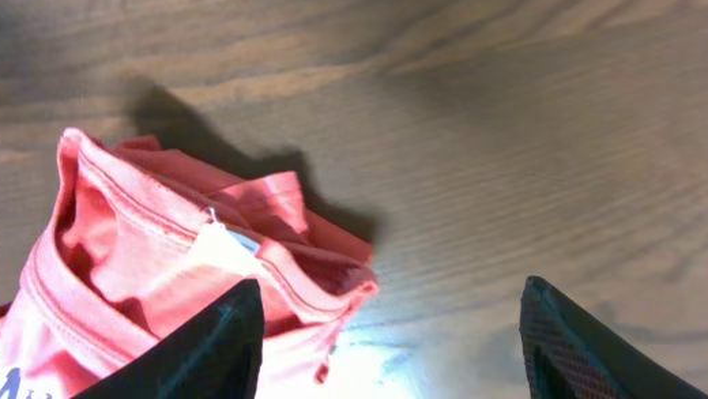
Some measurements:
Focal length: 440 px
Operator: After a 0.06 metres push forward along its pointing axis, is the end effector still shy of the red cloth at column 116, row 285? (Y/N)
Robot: Y
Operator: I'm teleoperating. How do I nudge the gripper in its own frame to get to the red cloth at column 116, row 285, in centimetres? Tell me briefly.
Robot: Move 14.1 centimetres left, 8.5 centimetres down and 10.4 centimetres forward.
